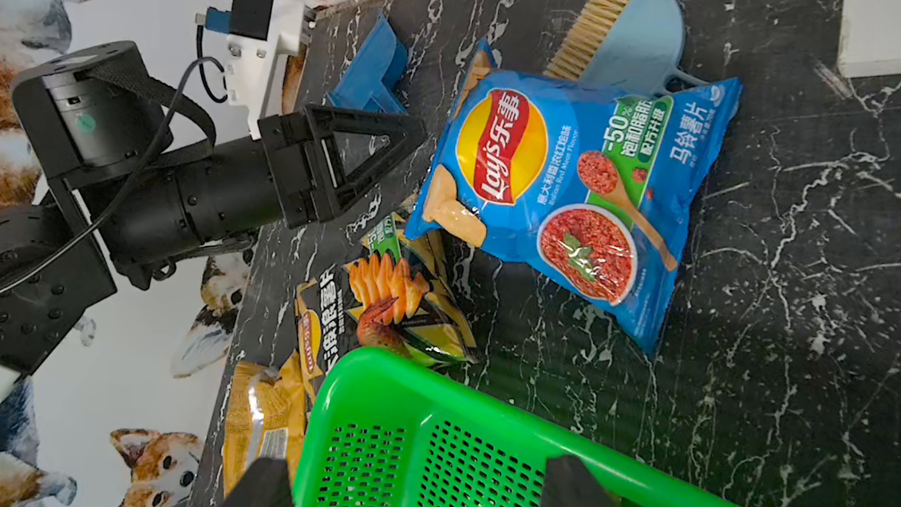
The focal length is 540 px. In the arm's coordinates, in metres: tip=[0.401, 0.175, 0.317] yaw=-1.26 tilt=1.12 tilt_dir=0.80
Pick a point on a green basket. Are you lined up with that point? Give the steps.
Green basket: at (709, 504)
Where the gripper would land if lowered straight down: (806, 471)
Offset right in the picture ≈ -0.020 m
Offset up in the picture ≈ -0.011 m
Picture right, in the arm's axes = (cos(yaw), sin(yaw)) = (cos(-1.26), sin(-1.26)) = (0.306, -0.952)
Picture up, in the arm's axes = (-sin(yaw), cos(yaw)) = (0.952, 0.306)
Move = offset right × picture right + offset up × picture up = -0.020 × (0.306, -0.952) + (-0.011) × (0.952, 0.306) = (-0.017, 0.016) m
Target = tip + move = (0.401, 0.175) + (-0.017, 0.016) = (0.384, 0.191) m
Distance to move = √((-0.017)² + 0.016²) = 0.023 m
Lined up (within 0.02 m)? 0.023 ≥ 0.02, so no
